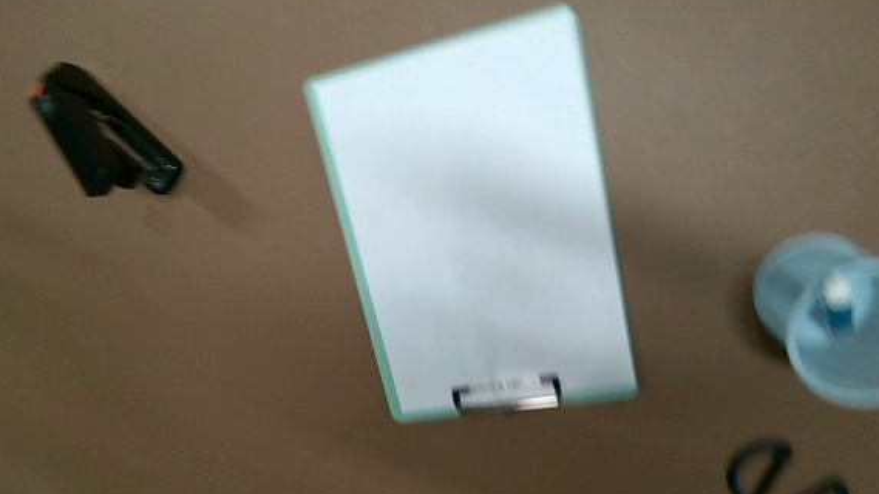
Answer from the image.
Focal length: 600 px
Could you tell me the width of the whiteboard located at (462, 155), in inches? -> 8.7 in
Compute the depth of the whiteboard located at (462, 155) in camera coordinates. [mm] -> 482 mm
